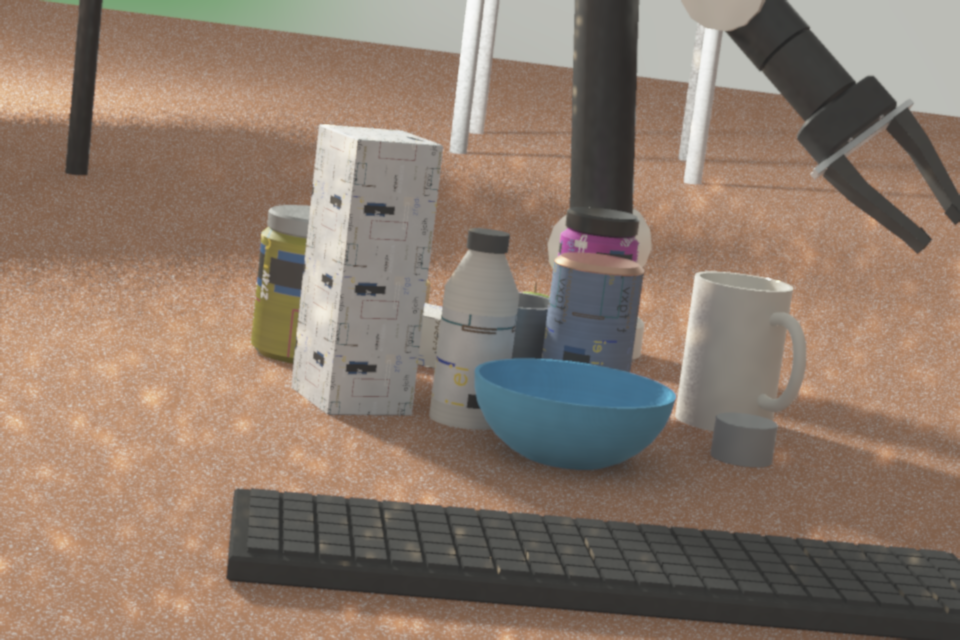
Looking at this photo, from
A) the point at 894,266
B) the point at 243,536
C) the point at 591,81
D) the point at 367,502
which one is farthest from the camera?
the point at 894,266

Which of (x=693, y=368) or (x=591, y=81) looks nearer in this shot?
(x=693, y=368)

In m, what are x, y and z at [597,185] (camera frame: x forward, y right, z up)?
(1.714, 0.100, 0.114)

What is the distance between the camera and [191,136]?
3.030 meters

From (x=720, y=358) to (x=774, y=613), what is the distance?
45.4 centimetres

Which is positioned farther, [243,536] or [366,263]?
[366,263]

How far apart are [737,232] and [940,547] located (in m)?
1.445

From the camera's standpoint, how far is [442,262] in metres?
2.153

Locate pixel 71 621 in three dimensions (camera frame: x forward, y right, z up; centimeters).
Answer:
(96.3, -19.5, -14.4)

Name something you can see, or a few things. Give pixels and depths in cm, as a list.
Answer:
- bottle (473, 327): 142.4 cm
- cylinder (744, 440): 142.3 cm

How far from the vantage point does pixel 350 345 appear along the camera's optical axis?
142.3 cm

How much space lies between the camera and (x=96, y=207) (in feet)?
7.336

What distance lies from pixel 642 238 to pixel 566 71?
4113 mm

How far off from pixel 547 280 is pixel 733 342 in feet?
2.051

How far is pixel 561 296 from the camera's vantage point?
4.806ft

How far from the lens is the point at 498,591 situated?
1062 millimetres

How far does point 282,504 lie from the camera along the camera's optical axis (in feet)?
3.767

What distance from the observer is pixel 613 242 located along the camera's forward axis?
152.0 cm
